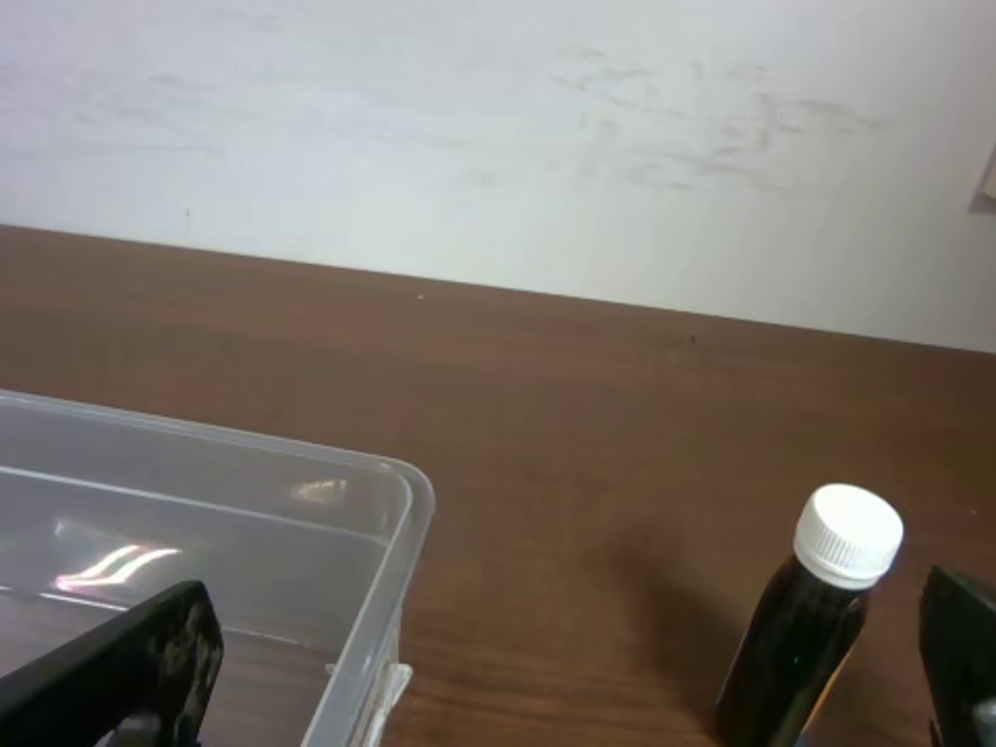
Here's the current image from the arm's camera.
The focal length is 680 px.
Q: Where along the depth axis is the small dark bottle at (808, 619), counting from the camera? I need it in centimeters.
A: 21.9 cm
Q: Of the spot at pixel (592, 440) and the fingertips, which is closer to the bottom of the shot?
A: the fingertips
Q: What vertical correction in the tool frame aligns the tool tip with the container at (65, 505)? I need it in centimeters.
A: 8.5 cm down
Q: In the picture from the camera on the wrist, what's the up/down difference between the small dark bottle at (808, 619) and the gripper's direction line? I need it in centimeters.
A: 9.4 cm down
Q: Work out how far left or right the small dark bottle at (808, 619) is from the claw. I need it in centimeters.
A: 8.7 cm right
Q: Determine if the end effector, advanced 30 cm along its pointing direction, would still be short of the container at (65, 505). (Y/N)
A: N
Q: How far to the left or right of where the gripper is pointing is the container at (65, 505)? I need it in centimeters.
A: 18.8 cm left
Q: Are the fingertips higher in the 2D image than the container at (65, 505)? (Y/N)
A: N
